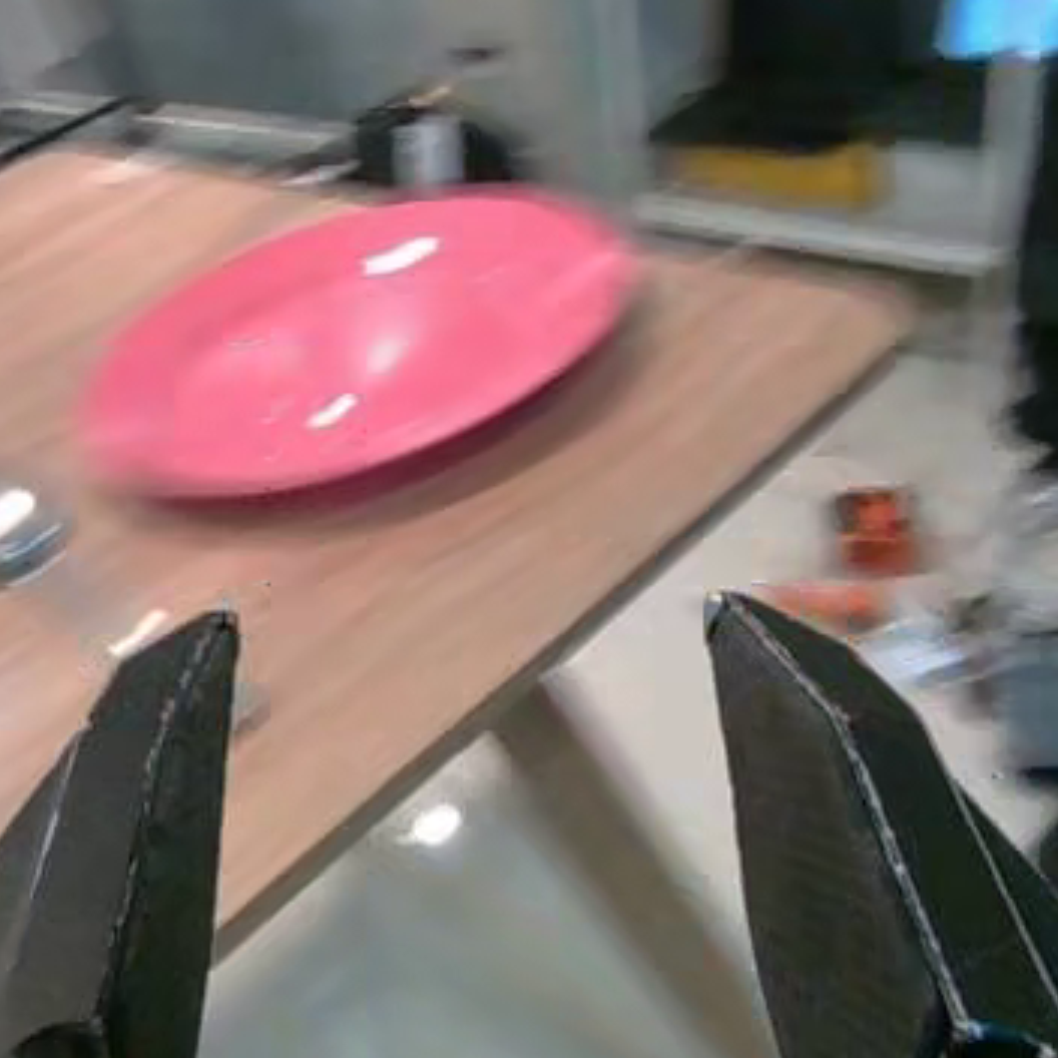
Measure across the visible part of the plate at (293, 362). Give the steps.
Physical size ≈ 20.8 cm
Edge pixels: (82, 433), (632, 250)
Apparent size = sqrt((632 - 82)^2 + (433 - 250)^2) = 580 px
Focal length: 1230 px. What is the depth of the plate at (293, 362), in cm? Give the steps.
Depth = focal length * physical size / apparent size = 1230 * 20.8 / 580 = 44.1 cm
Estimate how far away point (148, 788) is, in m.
0.080
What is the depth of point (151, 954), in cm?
7.4
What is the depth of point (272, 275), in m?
0.528
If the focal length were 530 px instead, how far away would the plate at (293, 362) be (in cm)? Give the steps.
Depth = focal length * physical size / apparent size = 530 * 20.8 / 580 = 19.0 cm
